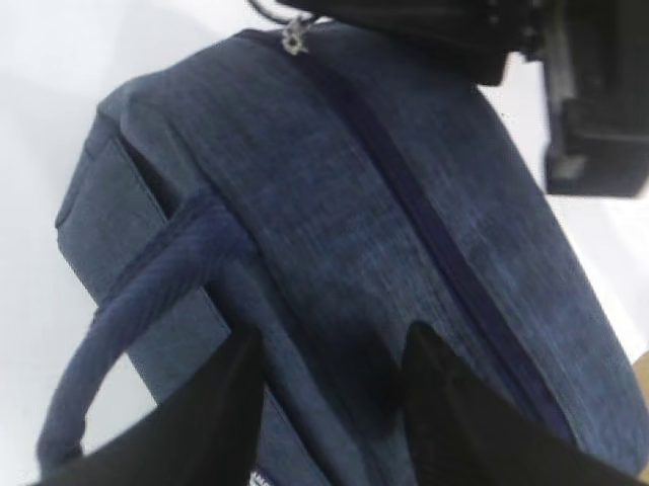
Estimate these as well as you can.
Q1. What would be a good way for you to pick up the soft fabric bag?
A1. Grip it by its looped strap

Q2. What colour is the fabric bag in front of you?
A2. Dark navy blue

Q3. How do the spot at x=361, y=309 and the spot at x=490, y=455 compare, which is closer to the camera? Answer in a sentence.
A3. When the spot at x=361, y=309 and the spot at x=490, y=455 are compared by distance to the camera, the closer is the spot at x=490, y=455.

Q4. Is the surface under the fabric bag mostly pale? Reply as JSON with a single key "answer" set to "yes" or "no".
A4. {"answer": "yes"}

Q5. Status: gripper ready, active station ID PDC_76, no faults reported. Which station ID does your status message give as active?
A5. PDC_76

